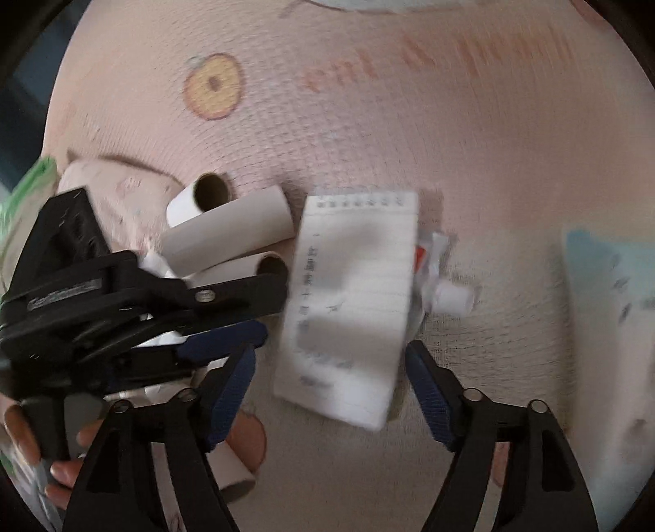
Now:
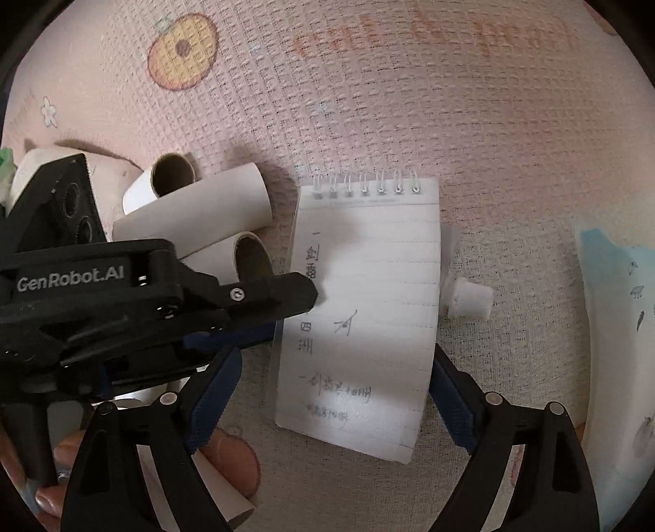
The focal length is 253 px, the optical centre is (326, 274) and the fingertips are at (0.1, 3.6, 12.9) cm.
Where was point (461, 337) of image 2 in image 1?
[447, 330]
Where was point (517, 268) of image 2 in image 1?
[503, 270]
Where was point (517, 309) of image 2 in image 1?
[502, 307]
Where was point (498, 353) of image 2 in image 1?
[482, 346]
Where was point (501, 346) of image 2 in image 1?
[485, 340]
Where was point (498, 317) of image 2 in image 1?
[482, 314]
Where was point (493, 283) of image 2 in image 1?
[478, 283]
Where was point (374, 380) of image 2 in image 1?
[359, 359]
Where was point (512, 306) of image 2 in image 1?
[496, 304]
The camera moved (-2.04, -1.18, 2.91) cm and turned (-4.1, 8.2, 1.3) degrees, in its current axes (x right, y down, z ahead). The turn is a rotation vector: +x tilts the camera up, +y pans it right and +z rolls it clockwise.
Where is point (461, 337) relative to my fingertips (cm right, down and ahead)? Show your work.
Same point in image 1: (447, 330)
Lens distortion: too large to triangulate
Estimated depth ~ 12.2 cm
Right of the camera ~ 7.5 cm
Down from the camera ~ 3.5 cm
Offset = (right, down, depth) - fingertips = (7.5, 3.5, 12.2) - (0.1, 3.6, 12.9) = (7.4, -0.1, -0.7) cm
Between the fingers? no
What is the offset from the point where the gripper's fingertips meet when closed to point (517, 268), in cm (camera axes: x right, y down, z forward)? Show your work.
Same point in image 1: (503, 270)
Lens distortion: too large to triangulate
Estimated depth ~ 12.0 cm
Right of the camera ~ 11.5 cm
Down from the camera ~ -0.4 cm
Offset = (right, down, depth) - fingertips = (11.5, -0.4, 12.0) - (0.1, 3.6, 12.9) = (11.4, -4.0, -0.9) cm
Between the fingers? no
